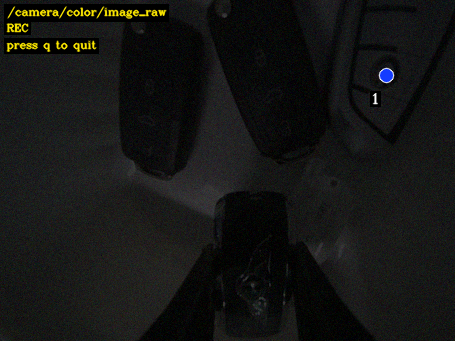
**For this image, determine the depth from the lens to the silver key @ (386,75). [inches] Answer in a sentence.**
The silver key @ (386,75) appears at a camera distance of 3.4 in.

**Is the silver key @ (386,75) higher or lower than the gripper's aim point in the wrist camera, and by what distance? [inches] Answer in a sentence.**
Viewed through the wrist-mounted camera, the silver key @ (386,75) is displaced vertically from the gripper's boresight by 3.3 in up.

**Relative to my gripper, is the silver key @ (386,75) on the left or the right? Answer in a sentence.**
Compared with the jaws, the silver key @ (386,75) is off to the right.

